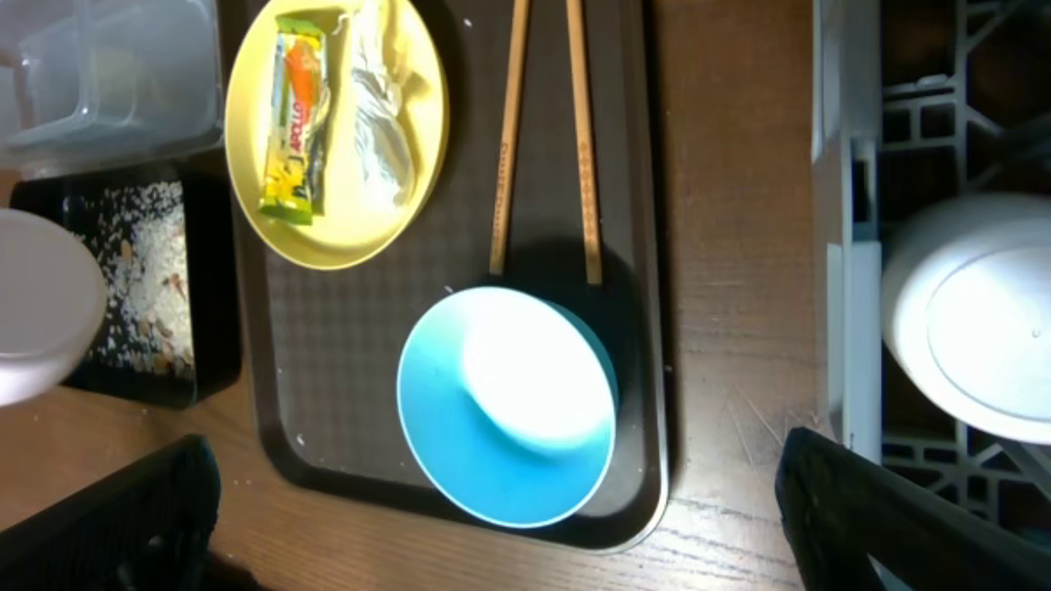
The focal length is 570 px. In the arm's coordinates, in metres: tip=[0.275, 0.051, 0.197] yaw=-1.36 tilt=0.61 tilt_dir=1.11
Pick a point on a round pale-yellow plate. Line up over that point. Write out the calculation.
Round pale-yellow plate: at (348, 233)
Going straight down, the gripper lands at: (692, 321)
Offset right in the image: about -0.216 m
Offset up in the image: about 0.043 m
Image right, in the arm's axes = (cos(yaw), sin(yaw)) = (cos(-1.36), sin(-1.36)) = (0.209, -0.978)
Image up, in the arm's axes = (-sin(yaw), cos(yaw)) = (0.978, 0.209)
Move = offset right * image right + offset up * image up = -0.216 * (0.209, -0.978) + 0.043 * (0.978, 0.209) = (-0.003, 0.220) m
Goal = tip + move = (0.275, 0.051) + (-0.003, 0.220) = (0.272, 0.271) m
Length of the move = sqrt((-0.003)^2 + 0.220^2) = 0.220 m
Lined up already (within 0.02 m)? 0.220 >= 0.02, so no
